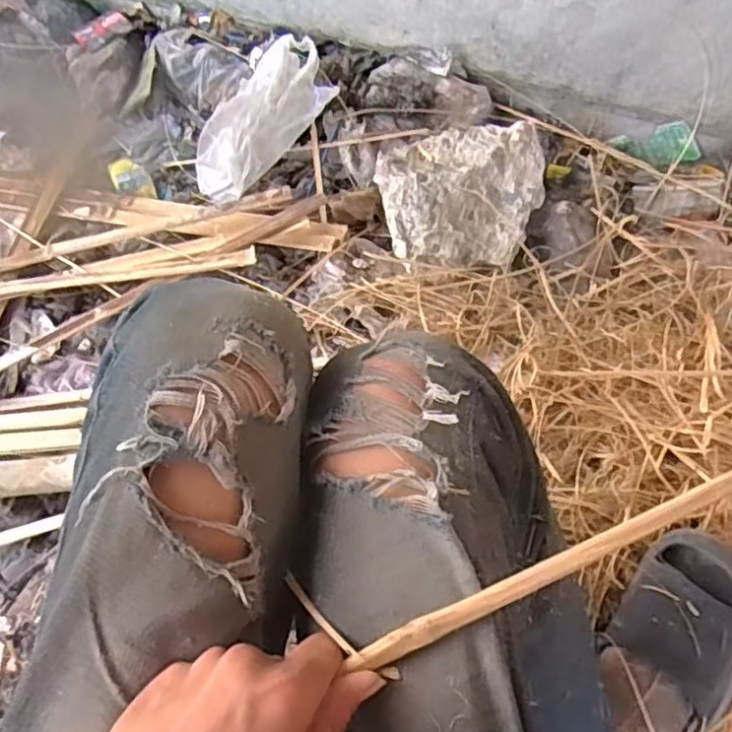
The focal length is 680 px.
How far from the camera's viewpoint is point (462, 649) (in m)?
0.339

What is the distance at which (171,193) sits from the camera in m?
1.009

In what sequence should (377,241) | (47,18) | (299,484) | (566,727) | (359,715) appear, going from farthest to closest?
(47,18) → (377,241) → (566,727) → (299,484) → (359,715)

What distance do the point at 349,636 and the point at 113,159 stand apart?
34.81 inches

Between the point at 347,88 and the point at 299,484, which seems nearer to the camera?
the point at 299,484

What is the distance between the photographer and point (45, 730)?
1.090 ft

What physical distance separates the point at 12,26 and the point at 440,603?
1.231 metres

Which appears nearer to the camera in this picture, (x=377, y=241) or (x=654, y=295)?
(x=654, y=295)

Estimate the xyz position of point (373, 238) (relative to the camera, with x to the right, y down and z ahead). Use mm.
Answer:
(11, -183, 985)

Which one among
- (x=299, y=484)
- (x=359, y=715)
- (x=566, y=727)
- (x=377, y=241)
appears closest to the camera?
(x=359, y=715)

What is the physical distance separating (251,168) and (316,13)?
0.938 ft

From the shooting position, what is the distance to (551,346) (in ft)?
2.728

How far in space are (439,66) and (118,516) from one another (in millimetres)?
877

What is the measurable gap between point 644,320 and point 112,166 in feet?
2.549

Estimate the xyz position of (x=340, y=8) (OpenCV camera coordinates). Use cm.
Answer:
(-3.8, -53.1, 101.5)

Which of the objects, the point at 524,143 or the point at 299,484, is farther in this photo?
the point at 524,143

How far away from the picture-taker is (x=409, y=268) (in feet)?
2.923

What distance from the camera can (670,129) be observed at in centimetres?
98.4

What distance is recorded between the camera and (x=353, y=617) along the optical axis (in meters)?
0.349

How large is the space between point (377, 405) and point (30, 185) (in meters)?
0.857

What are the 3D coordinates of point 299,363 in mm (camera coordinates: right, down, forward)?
(-38, -2, 384)

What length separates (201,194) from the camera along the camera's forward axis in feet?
3.305

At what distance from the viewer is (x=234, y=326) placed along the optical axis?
36.1 cm
